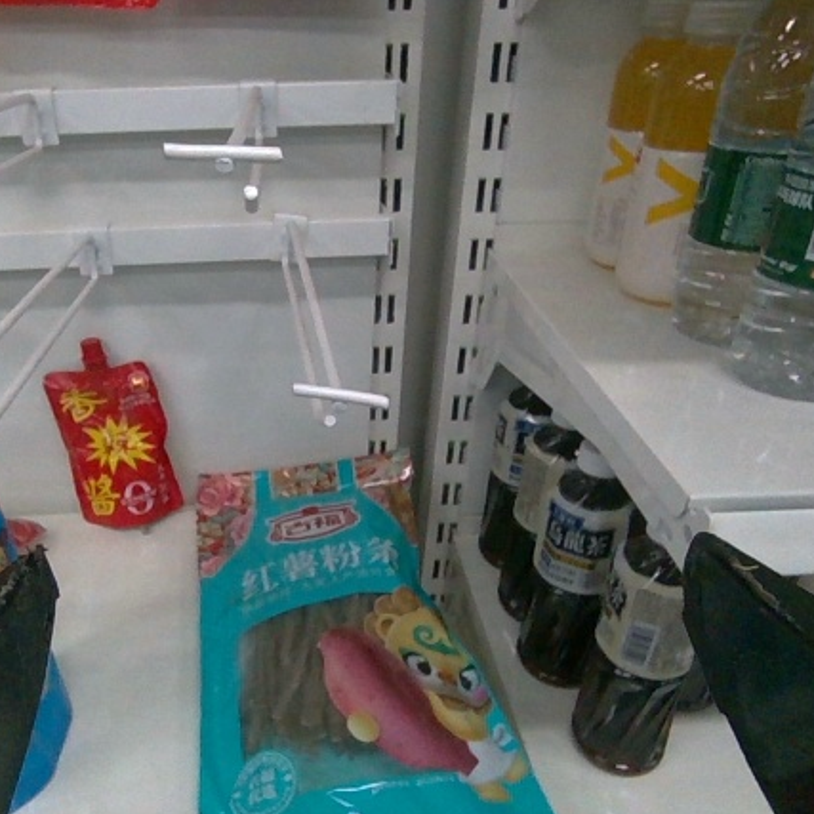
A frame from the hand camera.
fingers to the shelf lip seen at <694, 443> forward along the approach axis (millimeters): 232
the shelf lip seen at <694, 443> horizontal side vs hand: right
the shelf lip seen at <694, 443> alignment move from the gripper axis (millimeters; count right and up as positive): 184, -127
